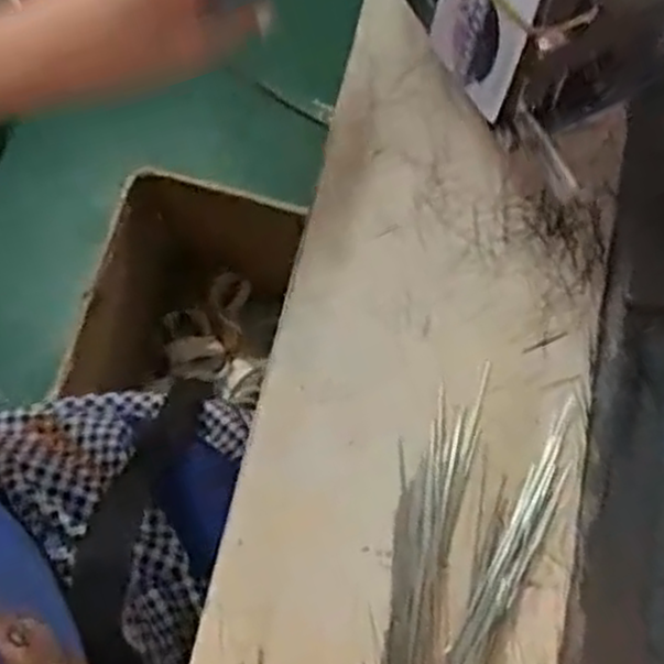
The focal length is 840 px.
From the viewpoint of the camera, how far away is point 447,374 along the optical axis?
418mm

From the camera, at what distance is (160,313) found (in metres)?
1.055

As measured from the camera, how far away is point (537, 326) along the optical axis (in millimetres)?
424

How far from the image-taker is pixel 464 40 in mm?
358

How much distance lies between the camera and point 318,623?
1.249 ft

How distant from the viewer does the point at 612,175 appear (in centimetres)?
44.6

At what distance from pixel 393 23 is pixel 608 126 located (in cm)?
13.6

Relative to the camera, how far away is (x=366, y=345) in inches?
16.61

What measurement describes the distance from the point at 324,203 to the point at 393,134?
0.056 metres

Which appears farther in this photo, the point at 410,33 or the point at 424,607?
the point at 410,33

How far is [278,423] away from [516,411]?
0.118m

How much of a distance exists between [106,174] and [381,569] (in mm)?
936

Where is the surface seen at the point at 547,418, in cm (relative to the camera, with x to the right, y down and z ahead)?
(10.7, 4.3, 40.9)

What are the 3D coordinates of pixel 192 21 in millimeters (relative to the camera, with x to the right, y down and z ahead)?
(-64, -144, 393)

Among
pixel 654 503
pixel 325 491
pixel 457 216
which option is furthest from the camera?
pixel 457 216

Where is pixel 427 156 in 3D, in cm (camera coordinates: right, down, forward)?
(5.2, -9.5, 45.3)

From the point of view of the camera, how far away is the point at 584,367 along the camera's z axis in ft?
1.363

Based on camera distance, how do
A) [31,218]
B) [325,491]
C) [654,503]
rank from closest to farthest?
1. [654,503]
2. [325,491]
3. [31,218]

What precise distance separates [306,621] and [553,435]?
146mm

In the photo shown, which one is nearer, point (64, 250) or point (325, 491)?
point (325, 491)

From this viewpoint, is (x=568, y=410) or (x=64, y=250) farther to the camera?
(x=64, y=250)

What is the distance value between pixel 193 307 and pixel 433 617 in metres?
0.730

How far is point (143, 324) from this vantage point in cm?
106.1
